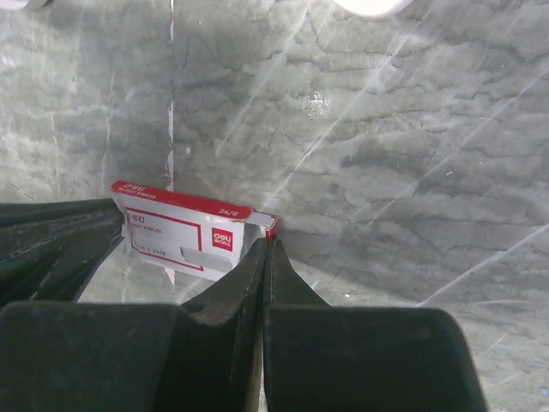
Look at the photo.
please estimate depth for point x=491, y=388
15.4cm.
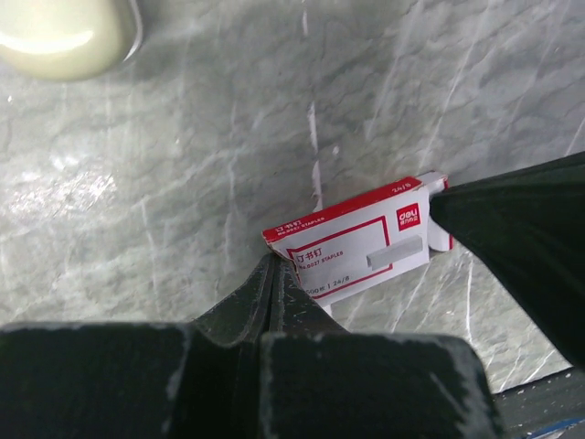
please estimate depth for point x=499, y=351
22.7cm.
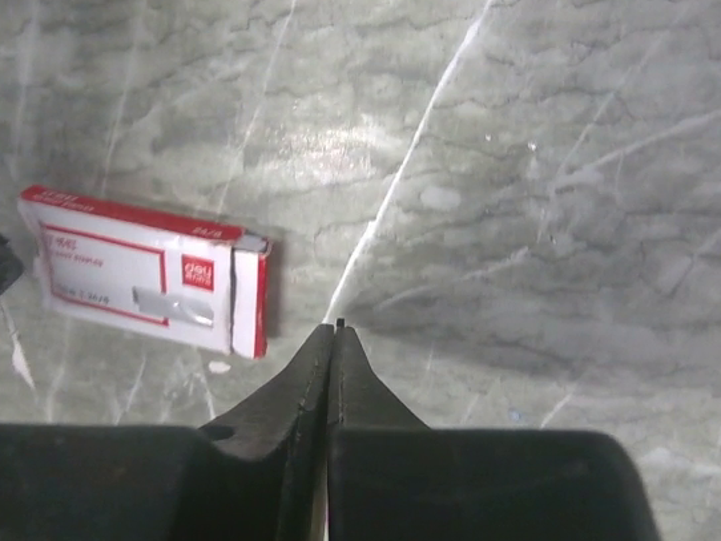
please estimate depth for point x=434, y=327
15.4cm.
